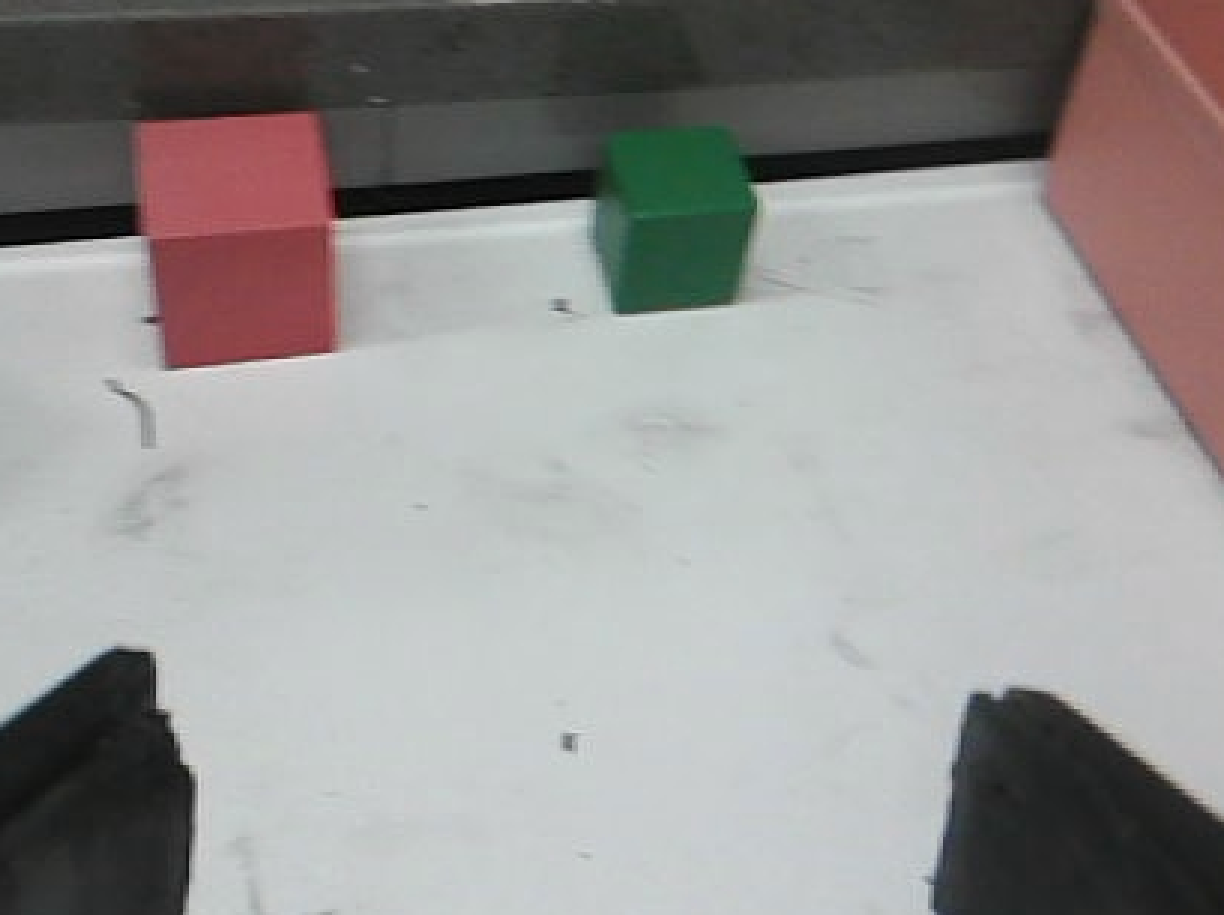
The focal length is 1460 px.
[request] Sorting detections by x descending, would the red cube at (231, 189) come before or after an object sitting exactly at the image centre?
[reply] after
[request] If you guide a person facing the camera toward the red cube at (231, 189) by clock directions, with 12 straight ahead, is it closer to 9 o'clock or 3 o'clock?
[reply] 3 o'clock
